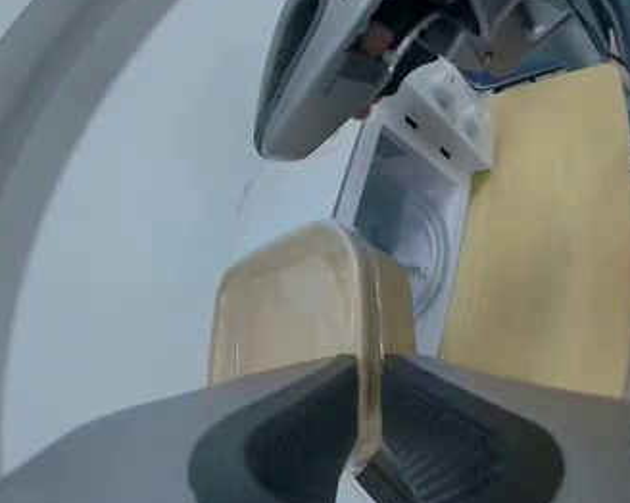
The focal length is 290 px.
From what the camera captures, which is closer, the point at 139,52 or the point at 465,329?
the point at 465,329

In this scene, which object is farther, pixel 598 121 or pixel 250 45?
pixel 250 45

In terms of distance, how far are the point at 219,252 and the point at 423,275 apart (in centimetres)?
41.4

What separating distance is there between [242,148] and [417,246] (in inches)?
16.88

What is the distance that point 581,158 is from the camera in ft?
0.911

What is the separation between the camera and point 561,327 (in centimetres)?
26.5

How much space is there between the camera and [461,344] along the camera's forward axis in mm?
369

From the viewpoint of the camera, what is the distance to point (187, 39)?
52.9 cm

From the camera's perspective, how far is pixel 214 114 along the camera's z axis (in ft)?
1.902

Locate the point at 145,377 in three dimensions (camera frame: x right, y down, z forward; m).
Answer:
(-0.349, 0.258, 0.552)

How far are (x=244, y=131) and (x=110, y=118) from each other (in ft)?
0.910

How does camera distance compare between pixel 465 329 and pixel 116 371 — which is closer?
pixel 465 329

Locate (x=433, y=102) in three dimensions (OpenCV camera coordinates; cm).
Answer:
(14.4, -18.6, 31.2)

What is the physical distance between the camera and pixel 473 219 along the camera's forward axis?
1.327ft

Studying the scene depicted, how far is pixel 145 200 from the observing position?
1.758 ft

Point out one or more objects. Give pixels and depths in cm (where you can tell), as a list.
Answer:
- container (290, 317)
- microwave (410, 235): 45.6 cm

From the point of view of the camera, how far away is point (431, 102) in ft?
1.016

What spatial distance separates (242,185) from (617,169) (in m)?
0.661
